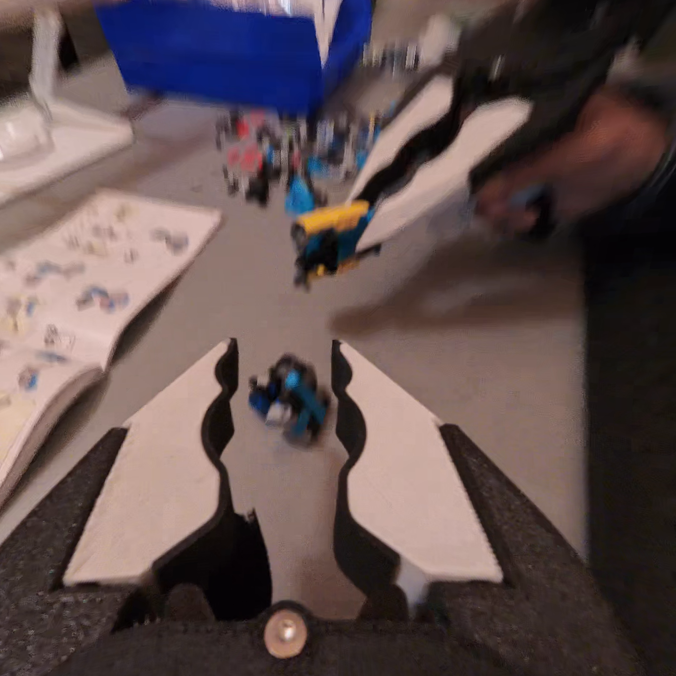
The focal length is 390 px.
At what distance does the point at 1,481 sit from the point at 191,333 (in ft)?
0.435

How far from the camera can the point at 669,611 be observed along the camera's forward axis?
0.157m

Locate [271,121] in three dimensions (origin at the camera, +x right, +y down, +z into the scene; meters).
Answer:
(-0.084, -0.252, 0.492)

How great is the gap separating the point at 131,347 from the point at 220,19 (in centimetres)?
40.0

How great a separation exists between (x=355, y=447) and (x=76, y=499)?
2.52 inches

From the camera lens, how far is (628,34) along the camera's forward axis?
0.214 meters

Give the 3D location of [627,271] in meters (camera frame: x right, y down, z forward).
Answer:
(0.200, -0.042, 0.309)

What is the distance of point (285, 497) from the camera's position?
0.617 ft

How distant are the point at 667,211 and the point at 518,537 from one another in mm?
327

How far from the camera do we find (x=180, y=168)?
405mm

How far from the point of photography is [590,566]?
179 millimetres

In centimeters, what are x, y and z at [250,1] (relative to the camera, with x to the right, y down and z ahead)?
(-10.8, -39.0, 49.9)

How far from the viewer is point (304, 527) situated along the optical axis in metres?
0.179

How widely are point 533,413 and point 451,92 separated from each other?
185 millimetres

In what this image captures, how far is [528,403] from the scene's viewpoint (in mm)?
244

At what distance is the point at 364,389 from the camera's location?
10.7 centimetres

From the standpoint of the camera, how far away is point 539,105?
213 mm
